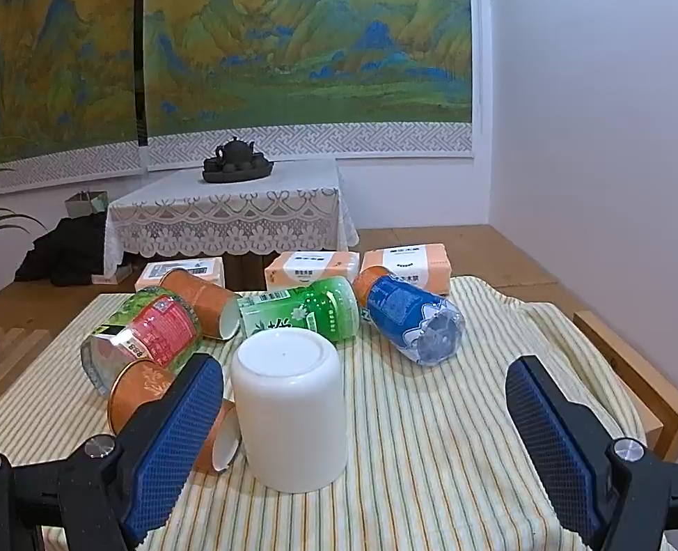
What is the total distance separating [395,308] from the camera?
40.9 centimetres

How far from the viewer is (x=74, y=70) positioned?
5.146 ft

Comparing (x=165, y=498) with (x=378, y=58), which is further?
(x=378, y=58)

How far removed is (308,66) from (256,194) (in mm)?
825

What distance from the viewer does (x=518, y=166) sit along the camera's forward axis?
1.554 m

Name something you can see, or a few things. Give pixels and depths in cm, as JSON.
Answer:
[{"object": "striped tablecloth", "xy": [430, 491], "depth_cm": 26.2}, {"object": "white cup", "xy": [290, 411], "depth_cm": 24.3}]

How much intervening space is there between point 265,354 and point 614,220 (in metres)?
1.067

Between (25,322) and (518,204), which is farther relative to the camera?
(518,204)

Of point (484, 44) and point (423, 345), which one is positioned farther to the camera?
point (484, 44)

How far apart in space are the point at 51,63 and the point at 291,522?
2.219 metres

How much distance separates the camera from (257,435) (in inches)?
9.92

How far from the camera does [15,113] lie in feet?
5.297

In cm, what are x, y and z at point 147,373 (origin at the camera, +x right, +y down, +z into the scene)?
(-14.0, 7.3, 28.5)

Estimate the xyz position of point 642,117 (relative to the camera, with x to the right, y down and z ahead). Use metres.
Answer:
(0.723, -0.365, 0.781)

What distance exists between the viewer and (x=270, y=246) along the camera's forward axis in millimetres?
1209

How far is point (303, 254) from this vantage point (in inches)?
22.73

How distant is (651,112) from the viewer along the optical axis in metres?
0.745

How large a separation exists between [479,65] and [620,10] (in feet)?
3.116
